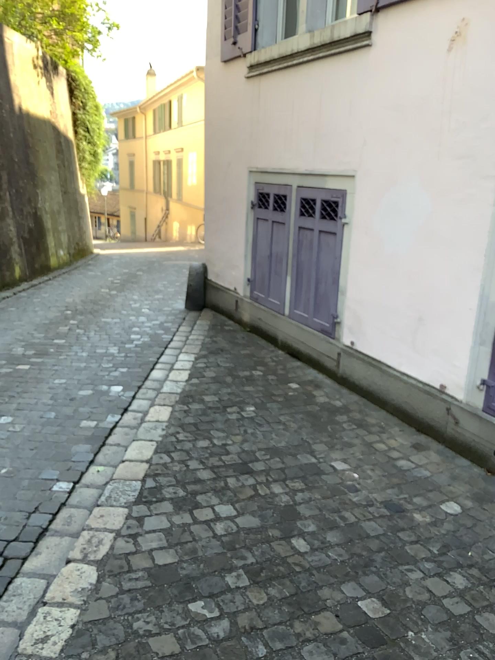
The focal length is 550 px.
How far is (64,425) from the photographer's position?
3260mm

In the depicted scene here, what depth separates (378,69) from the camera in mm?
3596

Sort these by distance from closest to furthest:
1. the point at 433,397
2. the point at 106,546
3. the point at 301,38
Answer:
the point at 106,546
the point at 433,397
the point at 301,38

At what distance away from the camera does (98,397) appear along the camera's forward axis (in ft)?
12.1

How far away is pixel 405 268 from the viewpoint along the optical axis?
357 cm

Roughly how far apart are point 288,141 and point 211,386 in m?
2.20

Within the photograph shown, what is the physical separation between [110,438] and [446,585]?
1859mm

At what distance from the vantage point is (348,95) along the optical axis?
390cm

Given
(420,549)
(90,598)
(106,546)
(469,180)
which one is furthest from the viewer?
(469,180)

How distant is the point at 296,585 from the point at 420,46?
300cm

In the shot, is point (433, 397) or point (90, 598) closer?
point (90, 598)

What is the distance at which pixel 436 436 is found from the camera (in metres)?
3.38

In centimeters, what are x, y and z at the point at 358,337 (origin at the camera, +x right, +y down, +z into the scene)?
(81, 7, 409)

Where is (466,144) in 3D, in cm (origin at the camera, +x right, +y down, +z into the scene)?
(119, -101, 302)

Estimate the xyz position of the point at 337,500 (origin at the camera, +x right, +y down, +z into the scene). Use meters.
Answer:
(0.43, 0.83, 2.67)

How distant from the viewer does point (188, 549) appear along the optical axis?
218 cm

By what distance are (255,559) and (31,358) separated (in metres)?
3.00

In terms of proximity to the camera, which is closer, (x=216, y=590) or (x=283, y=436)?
(x=216, y=590)

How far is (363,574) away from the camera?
7.09 feet

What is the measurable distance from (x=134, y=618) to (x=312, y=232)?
11.0 ft

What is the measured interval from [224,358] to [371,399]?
1.32m

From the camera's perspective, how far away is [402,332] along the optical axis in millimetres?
3670

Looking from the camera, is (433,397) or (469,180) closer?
(469,180)
